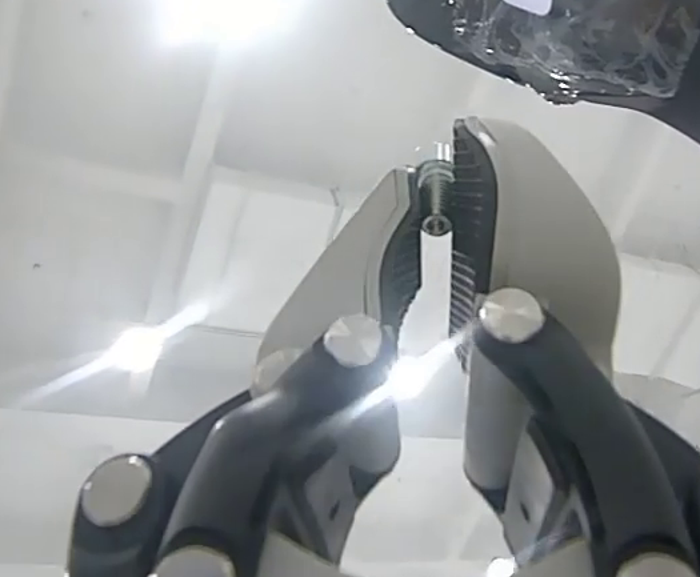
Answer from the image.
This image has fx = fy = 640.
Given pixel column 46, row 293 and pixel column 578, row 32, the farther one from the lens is pixel column 46, row 293.
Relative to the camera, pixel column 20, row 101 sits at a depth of 4.5 m.
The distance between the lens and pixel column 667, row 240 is 4.8 m.
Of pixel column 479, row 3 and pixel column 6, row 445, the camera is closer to pixel column 479, row 3.
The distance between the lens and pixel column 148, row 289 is 5.5 m.
